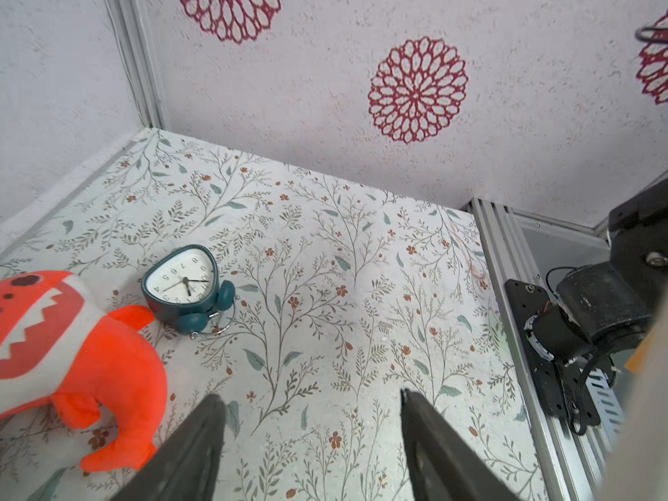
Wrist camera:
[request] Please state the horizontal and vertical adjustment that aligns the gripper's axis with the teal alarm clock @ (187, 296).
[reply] left 151 millimetres; down 104 millimetres
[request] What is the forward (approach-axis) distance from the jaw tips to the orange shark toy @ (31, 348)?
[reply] 106 millimetres
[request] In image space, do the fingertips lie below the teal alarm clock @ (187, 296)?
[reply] yes
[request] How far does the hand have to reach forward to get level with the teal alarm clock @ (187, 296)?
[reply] 201 millimetres
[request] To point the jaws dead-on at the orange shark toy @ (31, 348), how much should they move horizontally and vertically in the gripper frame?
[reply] left 233 millimetres; down 83 millimetres
